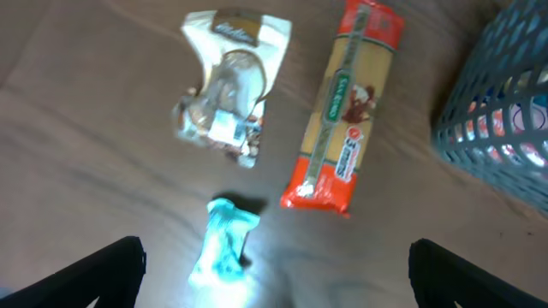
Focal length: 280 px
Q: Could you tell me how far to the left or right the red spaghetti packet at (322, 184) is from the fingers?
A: Right by 6.3 centimetres.
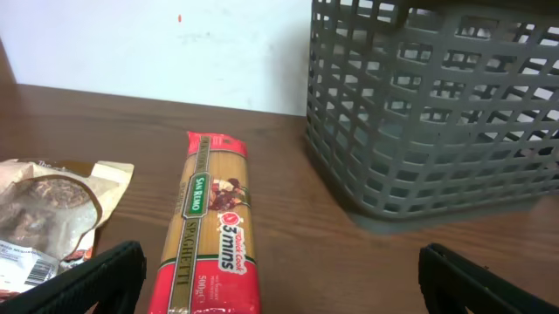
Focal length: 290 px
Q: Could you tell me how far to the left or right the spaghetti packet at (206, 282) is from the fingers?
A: Left by 6.0 centimetres.
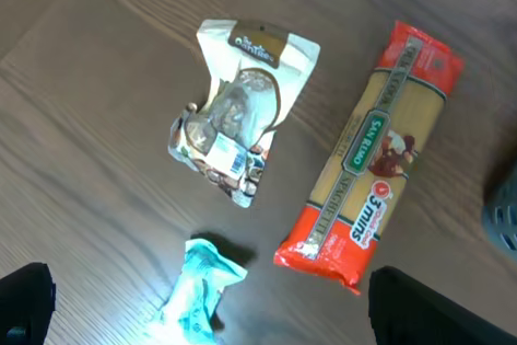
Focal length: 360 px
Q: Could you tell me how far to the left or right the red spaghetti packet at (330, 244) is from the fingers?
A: Right by 12.9 centimetres.
